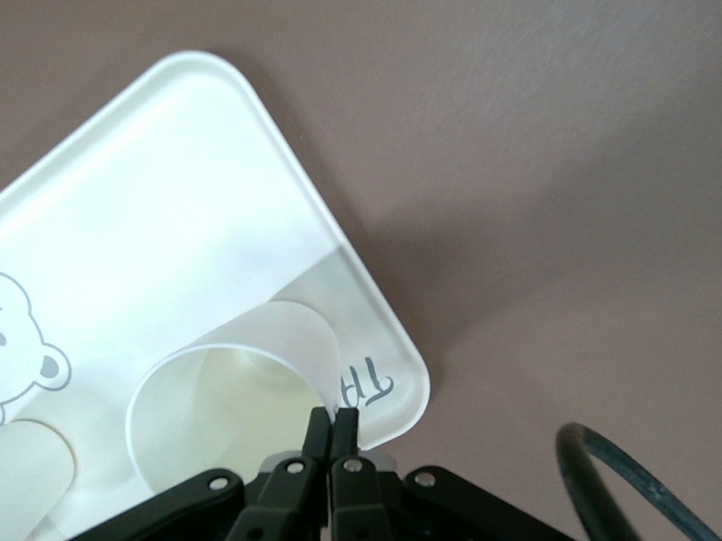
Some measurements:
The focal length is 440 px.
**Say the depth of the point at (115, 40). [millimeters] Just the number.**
217

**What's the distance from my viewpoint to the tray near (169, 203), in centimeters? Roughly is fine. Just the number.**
23

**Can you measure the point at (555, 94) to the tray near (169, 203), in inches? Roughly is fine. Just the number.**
8

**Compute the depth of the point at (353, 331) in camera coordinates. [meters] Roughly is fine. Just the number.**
0.23

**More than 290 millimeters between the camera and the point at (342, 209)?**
no

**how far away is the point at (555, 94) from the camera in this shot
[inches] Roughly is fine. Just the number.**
8

